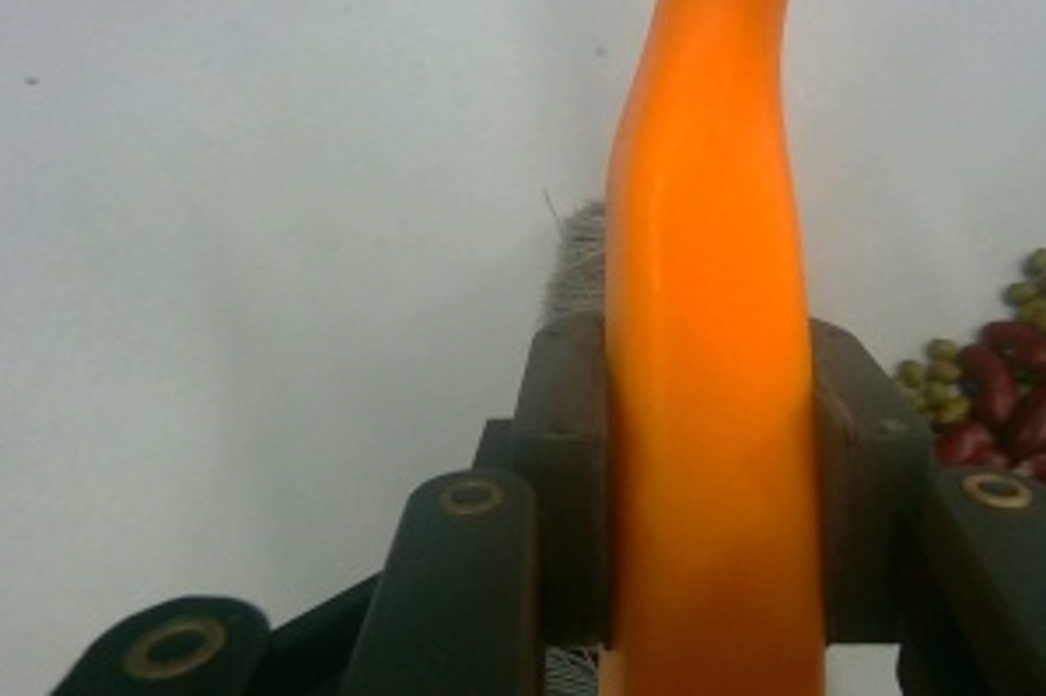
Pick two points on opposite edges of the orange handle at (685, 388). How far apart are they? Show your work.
Physical size ≈ 2.3 cm
Opposite edges: (613, 388), (809, 388)
Apparent size = 809 − 613 = 196 px
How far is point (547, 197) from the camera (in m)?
0.157
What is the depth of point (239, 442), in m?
0.151
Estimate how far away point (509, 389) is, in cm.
14.9
